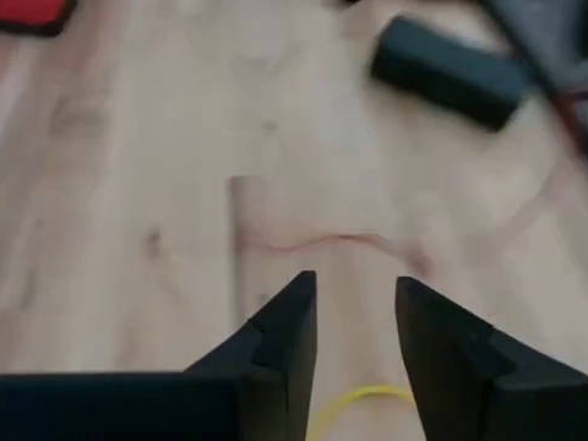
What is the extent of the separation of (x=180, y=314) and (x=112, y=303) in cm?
4.1

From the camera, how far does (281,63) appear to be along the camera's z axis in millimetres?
408

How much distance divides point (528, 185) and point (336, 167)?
18.6 centimetres

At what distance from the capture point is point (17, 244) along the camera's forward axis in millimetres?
261

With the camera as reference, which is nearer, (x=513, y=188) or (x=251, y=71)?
(x=513, y=188)

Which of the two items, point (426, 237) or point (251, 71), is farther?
point (251, 71)

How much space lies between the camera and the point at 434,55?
1.266 feet

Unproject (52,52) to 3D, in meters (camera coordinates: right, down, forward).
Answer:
(-0.215, -0.150, 0.369)

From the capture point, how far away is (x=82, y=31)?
39.1cm

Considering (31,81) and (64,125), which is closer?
(64,125)

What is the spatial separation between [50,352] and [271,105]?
254mm

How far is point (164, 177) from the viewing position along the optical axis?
0.306 m

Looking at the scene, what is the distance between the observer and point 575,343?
0.884 ft

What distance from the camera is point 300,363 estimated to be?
0.237 feet

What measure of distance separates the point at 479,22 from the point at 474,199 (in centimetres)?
32.7

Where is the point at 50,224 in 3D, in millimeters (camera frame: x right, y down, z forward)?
(-159, 3, 272)

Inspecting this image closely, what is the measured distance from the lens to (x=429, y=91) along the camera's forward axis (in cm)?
39.3
